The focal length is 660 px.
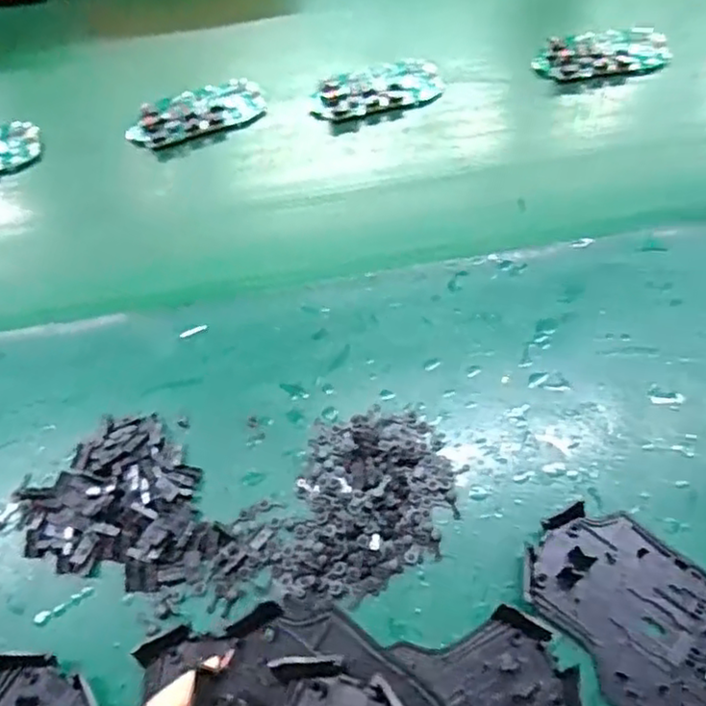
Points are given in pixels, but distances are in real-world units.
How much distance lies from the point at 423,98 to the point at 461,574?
34.0cm

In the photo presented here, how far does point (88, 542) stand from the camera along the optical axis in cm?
33.2

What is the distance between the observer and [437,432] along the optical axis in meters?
0.36

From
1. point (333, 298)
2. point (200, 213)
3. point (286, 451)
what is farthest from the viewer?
point (200, 213)

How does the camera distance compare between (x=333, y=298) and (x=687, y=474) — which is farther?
(x=333, y=298)

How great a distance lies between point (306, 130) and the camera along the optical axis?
480 mm

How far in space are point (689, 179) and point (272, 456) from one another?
32.9 cm

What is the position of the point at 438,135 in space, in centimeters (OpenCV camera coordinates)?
(6.1, -15.7, 47.5)

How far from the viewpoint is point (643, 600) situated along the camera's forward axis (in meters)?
0.31

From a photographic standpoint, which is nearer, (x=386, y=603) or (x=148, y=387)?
(x=386, y=603)

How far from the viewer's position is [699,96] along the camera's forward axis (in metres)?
0.48

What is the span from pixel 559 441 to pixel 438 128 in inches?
9.81

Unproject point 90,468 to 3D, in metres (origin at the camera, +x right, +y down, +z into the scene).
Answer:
(-0.139, 0.061, 0.350)

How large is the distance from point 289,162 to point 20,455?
0.26 meters

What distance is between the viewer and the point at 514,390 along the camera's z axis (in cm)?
36.7

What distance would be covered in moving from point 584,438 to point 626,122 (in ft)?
0.83

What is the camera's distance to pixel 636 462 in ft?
1.14

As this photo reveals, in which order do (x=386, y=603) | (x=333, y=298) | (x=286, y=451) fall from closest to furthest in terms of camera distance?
(x=386, y=603) → (x=286, y=451) → (x=333, y=298)

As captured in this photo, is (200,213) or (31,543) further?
(200,213)

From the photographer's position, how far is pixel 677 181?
1.446ft

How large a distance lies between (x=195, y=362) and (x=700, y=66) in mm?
427

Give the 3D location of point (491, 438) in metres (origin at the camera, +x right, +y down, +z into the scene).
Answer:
(0.074, 0.046, 0.356)

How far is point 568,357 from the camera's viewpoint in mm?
375
